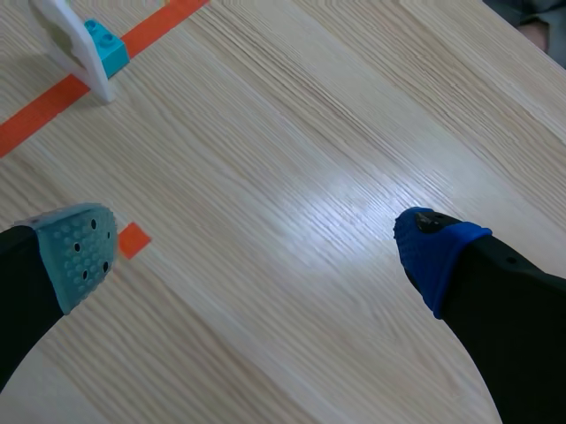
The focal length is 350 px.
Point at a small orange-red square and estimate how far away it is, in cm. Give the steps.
Position in the image: (133, 238)
Endpoints: (121, 251), (142, 230)
Apparent size = √((142 − 121)² + (251 − 230)²) = 30 px
True size ≈ 2.1 cm
Distance = focal length × true size / apparent size = 350 × 2.1 / 30 = 24.5 cm
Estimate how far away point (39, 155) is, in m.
0.249
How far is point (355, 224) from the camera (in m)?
0.285
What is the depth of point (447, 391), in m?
0.268
